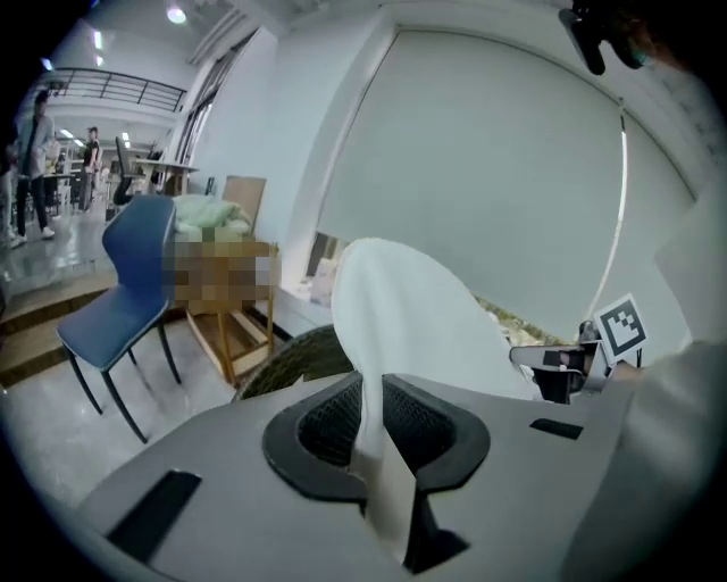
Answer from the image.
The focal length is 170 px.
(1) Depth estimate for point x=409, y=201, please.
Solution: Roughly 0.814 m.
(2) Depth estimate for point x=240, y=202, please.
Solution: Roughly 1.011 m.
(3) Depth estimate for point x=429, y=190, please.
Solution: Roughly 0.764 m.
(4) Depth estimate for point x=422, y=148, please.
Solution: Roughly 0.722 m.
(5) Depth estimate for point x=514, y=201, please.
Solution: Roughly 0.622 m.
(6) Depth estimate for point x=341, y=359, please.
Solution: Roughly 0.354 m.
